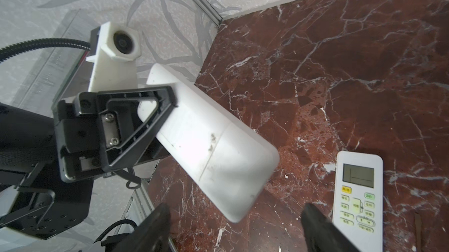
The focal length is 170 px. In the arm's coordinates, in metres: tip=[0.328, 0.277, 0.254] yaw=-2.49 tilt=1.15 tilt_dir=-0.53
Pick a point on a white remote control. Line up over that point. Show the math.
White remote control: pixel (358, 179)
Where the gripper would land: (243, 211)
Gap right in the picture ~ 0.044 m
Gap up in the picture ~ 0.042 m
Picture right, in the arm's axes = (cos(yaw), sin(yaw)) = (cos(-2.49), sin(-2.49)) = (-0.795, -0.606)
Picture up, in the arm's axes = (-sin(yaw), cos(yaw)) = (0.606, -0.795)
Move = gap right * picture right + gap up * picture up = 0.044 * (-0.795, -0.606) + 0.042 * (0.606, -0.795) = (-0.010, -0.060) m
New position = tip + move = (0.328, 0.277) + (-0.010, -0.060) = (0.318, 0.217) m
Length of the move = sqrt((-0.010)**2 + (-0.060)**2) = 0.061 m
Already lined up (within 0.02 m)? 0.061 >= 0.02, so no
